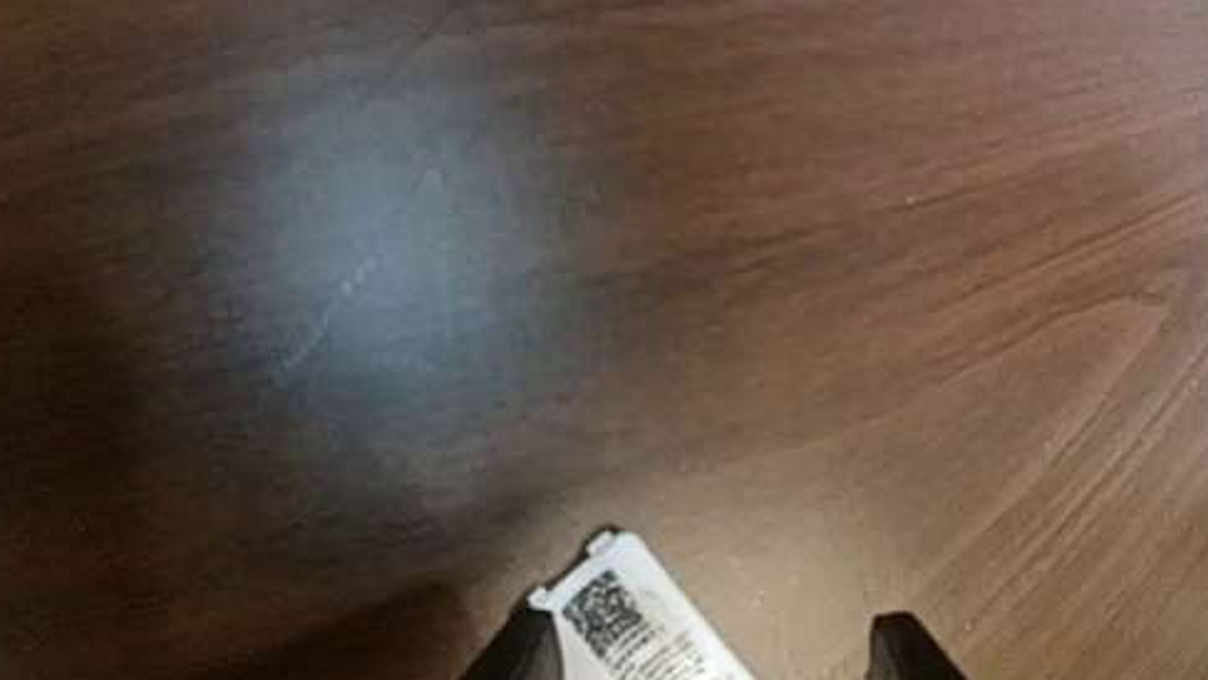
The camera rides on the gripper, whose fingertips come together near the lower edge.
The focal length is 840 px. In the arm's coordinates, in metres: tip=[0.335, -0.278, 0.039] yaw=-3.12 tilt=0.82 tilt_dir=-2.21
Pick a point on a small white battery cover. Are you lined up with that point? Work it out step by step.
Small white battery cover: pixel (648, 666)
Where the gripper would land if lowered vertically: (602, 596)
Offset right in the image ≈ 0.008 m
Offset up in the image ≈ -0.012 m
Image right, in the arm's axes = (cos(yaw), sin(yaw)) = (cos(-3.12), sin(-3.12)) = (-1.000, -0.022)
Image up, in the arm's axes = (-sin(yaw), cos(yaw)) = (0.022, -1.000)
Move = offset right · image right + offset up · image up = 0.008 · (-1.000, -0.022) + (-0.012) · (0.022, -1.000) = (-0.008, 0.012) m
Target = tip + move = (0.335, -0.278) + (-0.008, 0.012) = (0.327, -0.266) m
Length of the move = √((-0.008)² + 0.012²) = 0.014 m
Lined up (within 0.02 m)? 0.014 < 0.02, so yes
